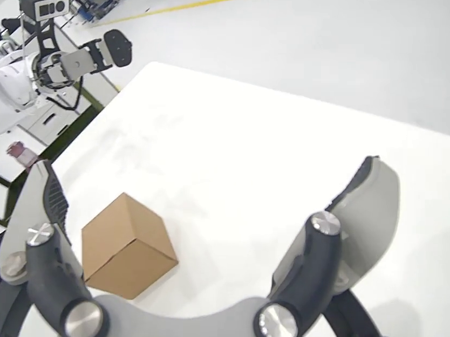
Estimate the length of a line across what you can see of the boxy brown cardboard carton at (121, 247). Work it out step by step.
Physical size ≈ 11.1 cm
Edges: (96, 216), (151, 284)
Size in the image = √((151 - 96)² + (284 - 216)²) = 87 px
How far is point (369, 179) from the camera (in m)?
0.082
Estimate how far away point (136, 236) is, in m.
0.280
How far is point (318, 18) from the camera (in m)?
1.555
